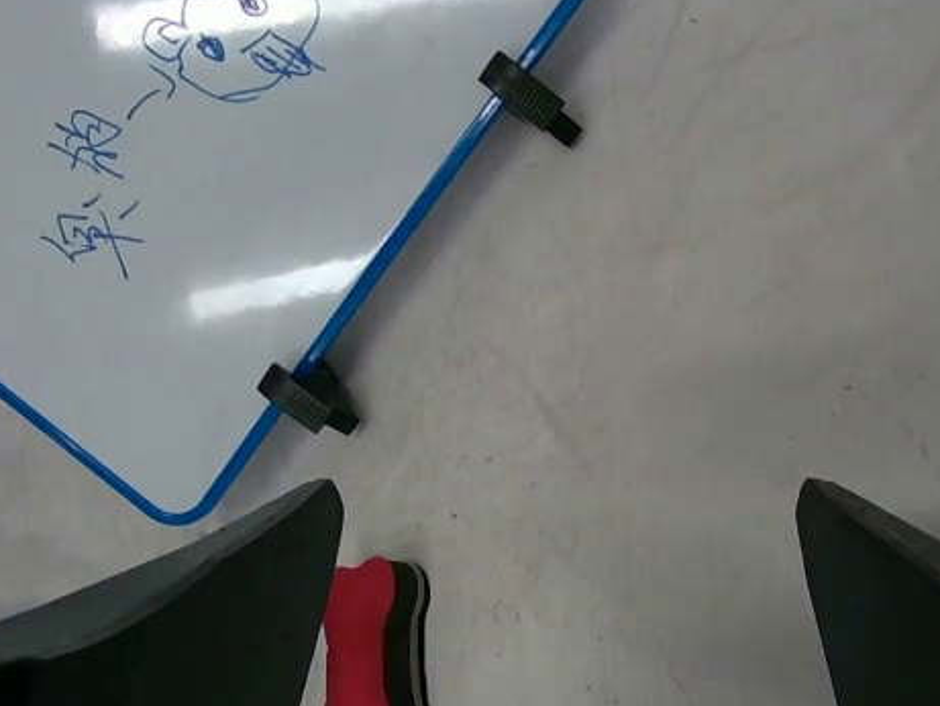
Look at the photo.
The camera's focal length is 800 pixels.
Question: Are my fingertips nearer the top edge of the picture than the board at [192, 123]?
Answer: no

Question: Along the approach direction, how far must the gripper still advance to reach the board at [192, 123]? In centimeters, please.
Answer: 20.4 centimeters

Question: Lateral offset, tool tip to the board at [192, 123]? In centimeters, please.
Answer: 14.9 centimeters left

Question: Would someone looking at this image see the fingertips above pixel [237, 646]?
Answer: yes

